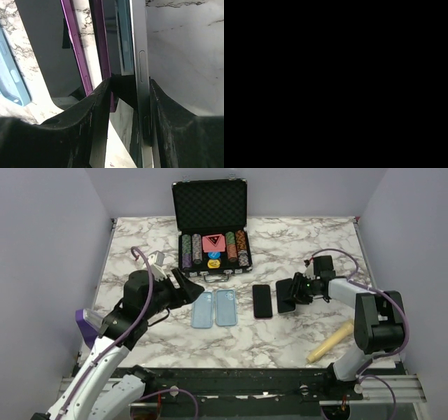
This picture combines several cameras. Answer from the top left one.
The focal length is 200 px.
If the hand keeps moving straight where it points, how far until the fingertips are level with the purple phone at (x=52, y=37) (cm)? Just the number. 4.7
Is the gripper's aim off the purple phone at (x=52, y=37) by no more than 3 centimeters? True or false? false
